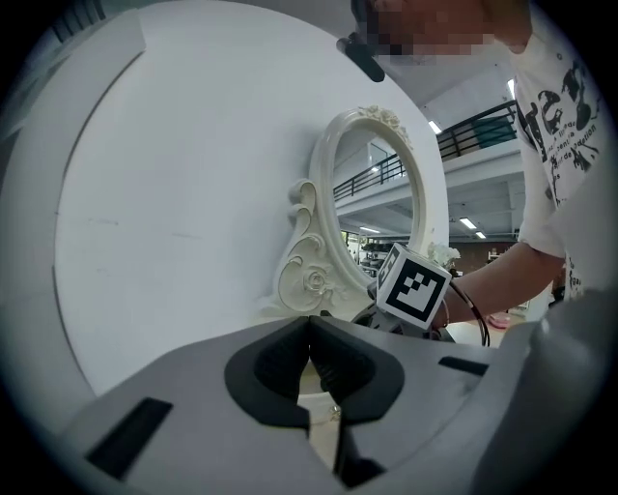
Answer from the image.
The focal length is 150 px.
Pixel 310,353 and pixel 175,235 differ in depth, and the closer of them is pixel 310,353.
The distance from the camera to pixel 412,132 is 0.585 m.
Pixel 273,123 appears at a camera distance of 0.361 m.
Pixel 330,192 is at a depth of 0.351 m.
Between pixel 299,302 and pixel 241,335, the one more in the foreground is pixel 241,335.
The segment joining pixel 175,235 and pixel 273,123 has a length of 0.420 m.
